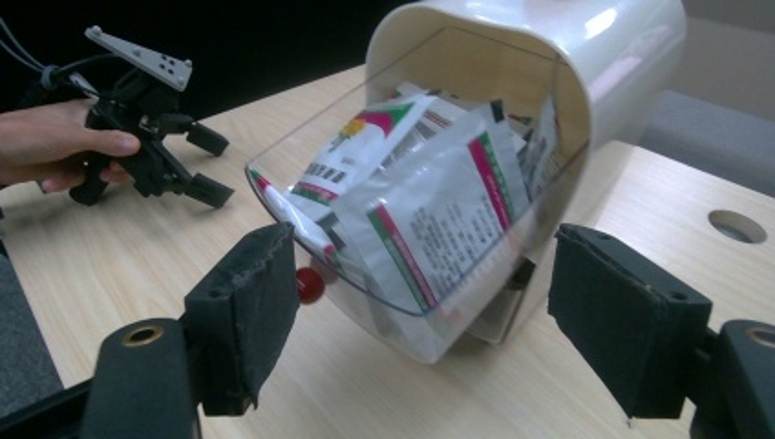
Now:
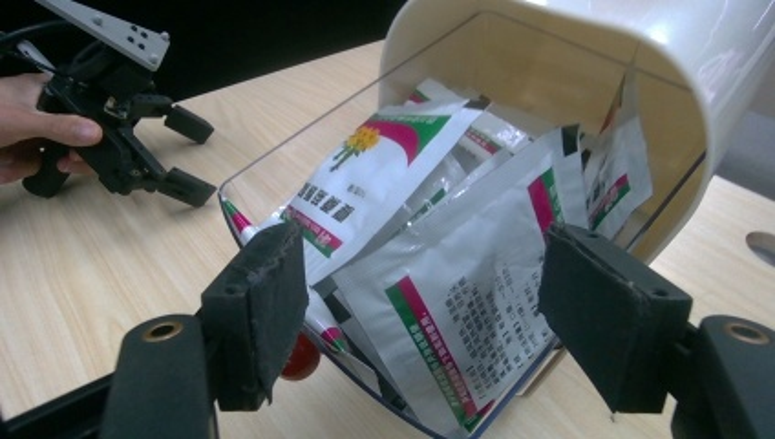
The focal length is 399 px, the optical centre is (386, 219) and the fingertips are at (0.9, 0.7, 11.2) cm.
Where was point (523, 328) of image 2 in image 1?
[473, 251]
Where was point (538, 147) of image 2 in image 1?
[473, 116]
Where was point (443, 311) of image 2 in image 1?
[408, 231]
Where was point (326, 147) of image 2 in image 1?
[324, 138]
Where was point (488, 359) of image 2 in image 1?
[447, 271]
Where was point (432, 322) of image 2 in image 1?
[401, 238]
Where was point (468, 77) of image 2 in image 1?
[440, 81]
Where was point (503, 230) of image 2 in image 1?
[451, 175]
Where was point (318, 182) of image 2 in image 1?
[320, 160]
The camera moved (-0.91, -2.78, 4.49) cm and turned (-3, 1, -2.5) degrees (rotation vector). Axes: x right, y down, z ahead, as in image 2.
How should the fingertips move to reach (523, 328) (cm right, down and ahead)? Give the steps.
In image 1: (473, 251)
Lens distortion: small
With the camera's turn undone = (473, 251) rotated by (3, -1, 2.5) degrees = (464, 234)
Disparity in y = 234 - 328 = -94 px
Pixels from centre = 234 - 219 = 15 px
Depth = (focal length * move down - pixels from centre * move ahead) / disparity = (399 * (-2.78) - 15 * 4.49) / (-94) = (-1109.22 - 67.35) / (-94) = -1176.57 / (-94) = 12.5 cm
Right of the camera = (x - centre x) * depth / focal length = (523 - 386) * 12.5 / 399 = 4.3 cm
Down from the camera = (y - centre y) * depth / focal length = (328 - 219) * 12.5 / 399 = 3.4 cm
From the fingertips = (right, down, depth) - fingertips = (4.3, 3.4, 12.5) - (0.9, 0.7, 11.2) = (3.4, 2.7, 1.3) cm
If I closed now, would that point be between the fingertips? no
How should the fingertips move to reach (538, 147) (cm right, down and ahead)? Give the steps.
In image 1: (473, 116)
Lens distortion: small
With the camera's turn undone = (473, 116) rotated by (3, -1, 2.5) degrees = (472, 98)
Disparity in x = 472 - 538 = -66 px
Pixels from centre = 472 - 386 = 86 px
Depth = (focal length * move right - pixels from centre * move ahead) / disparity = (399 * (-0.91) - 86 * 4.49) / (-66) = (-363.09 - 386.14) / (-66) = -749.23 / (-66) = 11.4 cm
Right of the camera = (x - centre x) * depth / focal length = (538 - 386) * 11.4 / 399 = 4.3 cm
Down from the camera = (y - centre y) * depth / focal length = (147 - 219) * 11.4 / 399 = -2.1 cm
From the fingertips = (right, down, depth) - fingertips = (4.3, -2.1, 11.4) - (0.9, 0.7, 11.2) = (3.4, -2.8, 0.2) cm
If I closed now, would that point be between the fingertips? no
